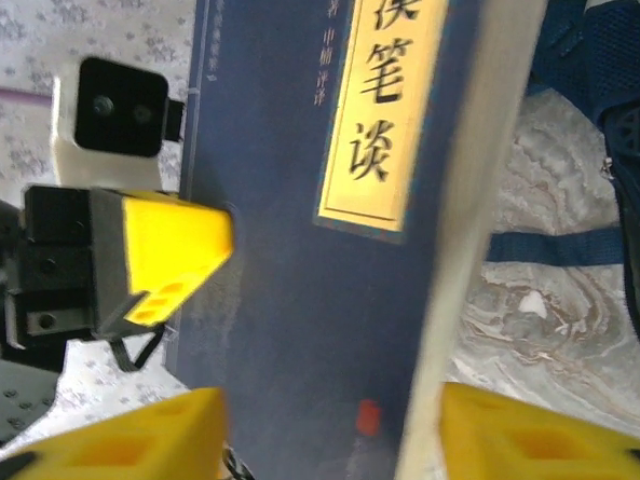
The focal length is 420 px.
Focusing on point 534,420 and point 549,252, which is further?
point 549,252

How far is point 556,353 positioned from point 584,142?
15.2 cm

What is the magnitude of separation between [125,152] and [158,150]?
1.4cm

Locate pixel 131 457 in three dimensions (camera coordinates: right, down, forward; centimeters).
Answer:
(-3.3, 3.8, 7.3)

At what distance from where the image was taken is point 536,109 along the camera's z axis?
0.338m

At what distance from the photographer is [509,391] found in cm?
30.6

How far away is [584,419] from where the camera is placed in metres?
0.260

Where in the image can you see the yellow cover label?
(385, 106)

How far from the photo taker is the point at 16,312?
0.514 ft

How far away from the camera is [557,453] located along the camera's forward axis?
7.0 centimetres

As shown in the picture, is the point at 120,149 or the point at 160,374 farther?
the point at 160,374

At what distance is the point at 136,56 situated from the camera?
26.28 inches

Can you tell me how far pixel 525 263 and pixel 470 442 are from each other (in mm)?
280

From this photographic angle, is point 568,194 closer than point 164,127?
No

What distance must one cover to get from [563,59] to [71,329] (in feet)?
1.094

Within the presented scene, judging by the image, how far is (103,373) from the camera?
2.274ft

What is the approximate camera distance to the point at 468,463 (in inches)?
2.83

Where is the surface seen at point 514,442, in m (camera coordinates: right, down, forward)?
(0.032, 0.034, 0.069)
